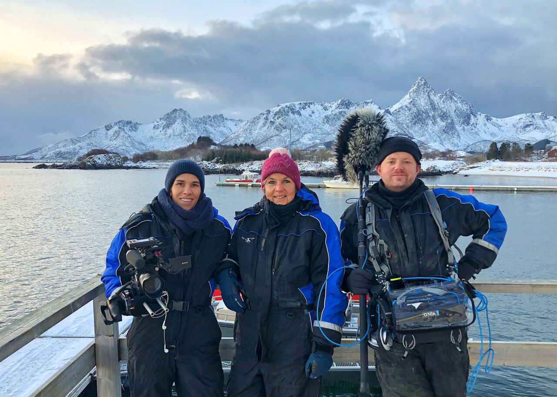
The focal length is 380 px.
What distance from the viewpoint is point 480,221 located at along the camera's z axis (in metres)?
2.51

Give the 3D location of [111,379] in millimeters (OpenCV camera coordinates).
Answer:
(-1140, 1235, 2609)

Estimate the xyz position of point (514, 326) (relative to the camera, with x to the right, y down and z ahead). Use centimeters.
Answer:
(616, 334, 998)

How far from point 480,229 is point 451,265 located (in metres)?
0.36

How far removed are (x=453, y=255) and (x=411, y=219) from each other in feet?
1.06

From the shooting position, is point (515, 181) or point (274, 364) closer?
point (274, 364)

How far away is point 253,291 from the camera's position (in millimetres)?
2457

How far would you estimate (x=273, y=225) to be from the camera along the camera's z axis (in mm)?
2504

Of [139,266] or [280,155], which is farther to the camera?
[280,155]

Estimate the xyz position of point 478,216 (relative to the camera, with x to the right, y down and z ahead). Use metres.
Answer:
(1.31, 0.12, 2.50)

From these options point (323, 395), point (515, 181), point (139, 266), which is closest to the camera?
point (139, 266)

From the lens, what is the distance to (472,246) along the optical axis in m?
2.48

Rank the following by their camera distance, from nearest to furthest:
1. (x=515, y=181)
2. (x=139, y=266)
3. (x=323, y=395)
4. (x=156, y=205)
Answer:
1. (x=139, y=266)
2. (x=156, y=205)
3. (x=323, y=395)
4. (x=515, y=181)

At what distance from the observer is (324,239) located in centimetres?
245

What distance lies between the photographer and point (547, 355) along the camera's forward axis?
2.63 meters

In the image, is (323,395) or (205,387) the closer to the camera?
(205,387)

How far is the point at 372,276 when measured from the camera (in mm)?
2375

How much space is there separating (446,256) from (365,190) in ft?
2.15

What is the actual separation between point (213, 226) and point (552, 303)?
1239 centimetres

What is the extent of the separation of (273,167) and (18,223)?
3187 centimetres

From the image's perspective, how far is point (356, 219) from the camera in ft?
8.64

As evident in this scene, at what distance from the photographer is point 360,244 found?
2.47 m

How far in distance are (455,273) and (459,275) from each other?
0.39ft
